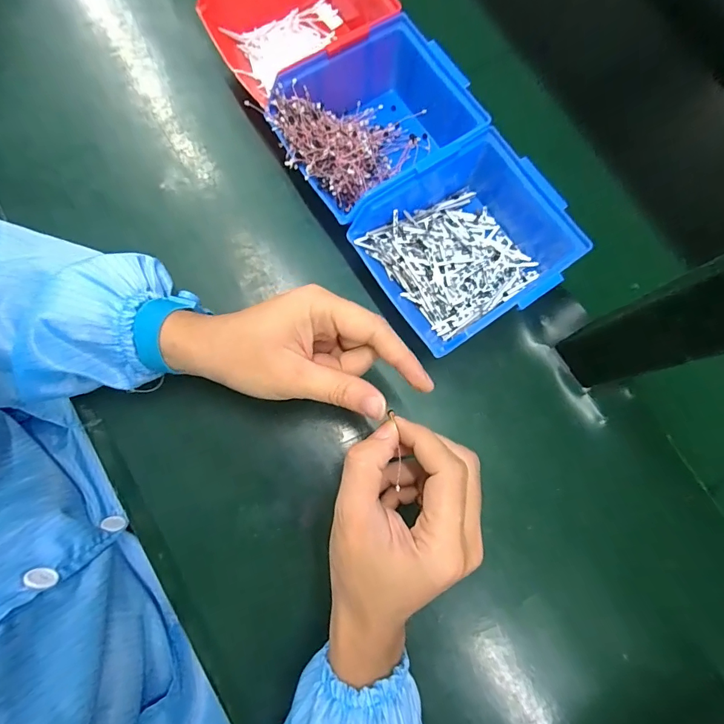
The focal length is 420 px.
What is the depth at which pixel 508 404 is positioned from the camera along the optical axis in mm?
346

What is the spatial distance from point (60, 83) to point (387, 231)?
0.34 meters

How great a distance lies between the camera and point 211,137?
0.37 metres

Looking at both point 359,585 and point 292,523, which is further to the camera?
point 292,523

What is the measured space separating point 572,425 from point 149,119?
457 millimetres

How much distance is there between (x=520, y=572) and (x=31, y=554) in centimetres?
35.4

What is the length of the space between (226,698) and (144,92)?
1.643 feet

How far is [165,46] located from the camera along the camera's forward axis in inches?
15.49

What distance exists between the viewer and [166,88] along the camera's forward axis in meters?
0.38

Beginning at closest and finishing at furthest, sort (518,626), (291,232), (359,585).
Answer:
(359,585) < (518,626) < (291,232)

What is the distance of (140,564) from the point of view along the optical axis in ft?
1.25

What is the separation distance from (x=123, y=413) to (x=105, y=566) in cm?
12.2

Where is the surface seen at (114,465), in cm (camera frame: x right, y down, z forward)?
(-18.8, 7.9, 31.0)

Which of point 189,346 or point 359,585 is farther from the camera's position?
point 189,346

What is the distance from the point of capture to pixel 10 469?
33.9cm

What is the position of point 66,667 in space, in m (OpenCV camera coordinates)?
(-0.187, 0.194, 0.257)

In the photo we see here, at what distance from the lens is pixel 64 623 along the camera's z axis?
0.886 feet

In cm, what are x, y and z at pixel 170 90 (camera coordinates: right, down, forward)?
(-17.7, -25.0, 38.4)

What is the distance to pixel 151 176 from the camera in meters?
0.36

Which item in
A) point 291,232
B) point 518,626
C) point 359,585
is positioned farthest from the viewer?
point 291,232

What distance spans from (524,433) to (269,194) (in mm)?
300

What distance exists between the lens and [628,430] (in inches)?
13.49
